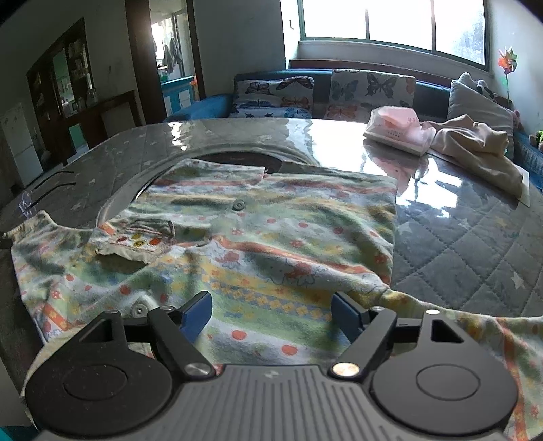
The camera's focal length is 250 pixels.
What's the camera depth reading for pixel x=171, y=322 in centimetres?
Approx. 8.1 centimeters.

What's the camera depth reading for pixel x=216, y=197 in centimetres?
Approx. 30.1 centimeters.

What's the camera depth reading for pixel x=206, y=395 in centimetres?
Approx. 4.6 centimeters.

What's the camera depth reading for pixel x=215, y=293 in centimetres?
Approx. 18.5 centimeters.

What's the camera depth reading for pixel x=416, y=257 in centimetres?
Approx. 19.9 centimeters.

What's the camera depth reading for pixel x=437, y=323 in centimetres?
Approx. 7.4 centimeters.

